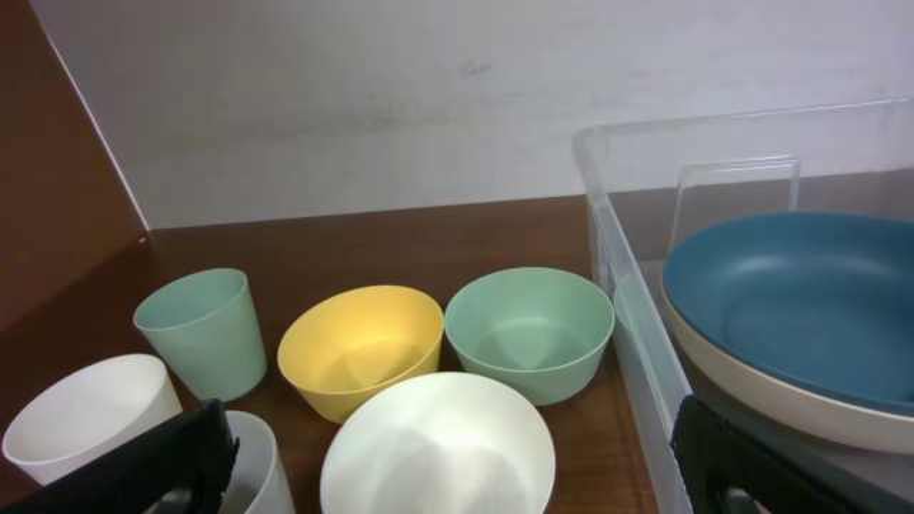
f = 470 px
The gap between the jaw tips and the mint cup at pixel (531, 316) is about three hundred millimetres.
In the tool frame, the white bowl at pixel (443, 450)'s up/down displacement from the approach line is one hundred fifty-nine millimetres down.
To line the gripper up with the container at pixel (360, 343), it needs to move eighty-two millimetres to the left.
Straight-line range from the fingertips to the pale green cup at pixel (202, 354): two hundred eighty-six millimetres.
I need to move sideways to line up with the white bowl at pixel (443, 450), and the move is nine millimetres to the left.
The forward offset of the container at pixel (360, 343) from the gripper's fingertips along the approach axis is two hundred forty-six millimetres.
